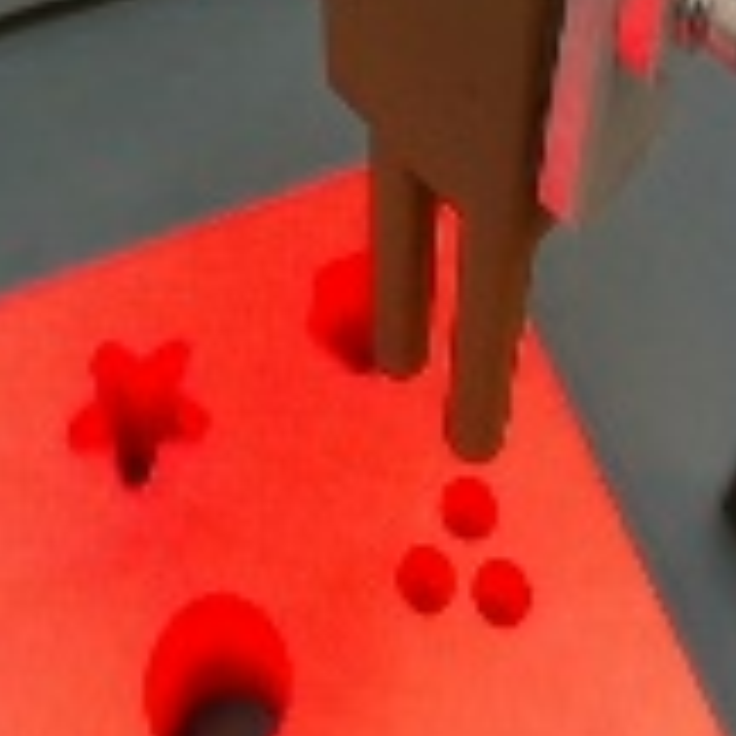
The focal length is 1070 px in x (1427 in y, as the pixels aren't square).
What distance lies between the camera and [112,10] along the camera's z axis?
1.443ft

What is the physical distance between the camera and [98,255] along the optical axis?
1.268 feet

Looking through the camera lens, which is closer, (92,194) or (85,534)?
(85,534)

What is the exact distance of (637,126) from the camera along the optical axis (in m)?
0.129

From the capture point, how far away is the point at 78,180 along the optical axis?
40.1cm

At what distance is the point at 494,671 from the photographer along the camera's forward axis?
275 millimetres

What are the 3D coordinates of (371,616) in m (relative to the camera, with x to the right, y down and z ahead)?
(0.001, 0.048, 0.280)

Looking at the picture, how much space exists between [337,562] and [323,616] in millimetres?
12

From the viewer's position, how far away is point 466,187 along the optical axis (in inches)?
5.67

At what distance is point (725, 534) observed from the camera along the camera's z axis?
352mm

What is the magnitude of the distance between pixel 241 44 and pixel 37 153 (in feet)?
0.289

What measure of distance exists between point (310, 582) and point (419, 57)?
0.165m

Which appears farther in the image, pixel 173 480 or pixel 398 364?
pixel 173 480

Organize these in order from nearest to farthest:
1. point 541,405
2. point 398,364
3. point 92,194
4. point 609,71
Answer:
point 609,71, point 398,364, point 541,405, point 92,194

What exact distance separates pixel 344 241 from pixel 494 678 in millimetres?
112

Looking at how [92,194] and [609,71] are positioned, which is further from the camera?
[92,194]

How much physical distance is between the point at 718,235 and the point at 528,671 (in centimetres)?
18.7

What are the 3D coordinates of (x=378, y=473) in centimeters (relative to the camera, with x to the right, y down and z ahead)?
(0.3, 2.1, 29.8)

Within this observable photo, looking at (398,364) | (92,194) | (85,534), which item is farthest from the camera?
(92,194)

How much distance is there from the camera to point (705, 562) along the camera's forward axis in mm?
347

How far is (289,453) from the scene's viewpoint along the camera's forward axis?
0.981 feet

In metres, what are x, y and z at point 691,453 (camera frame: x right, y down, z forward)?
(0.111, 0.021, 0.364)

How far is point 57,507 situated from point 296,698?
0.075m
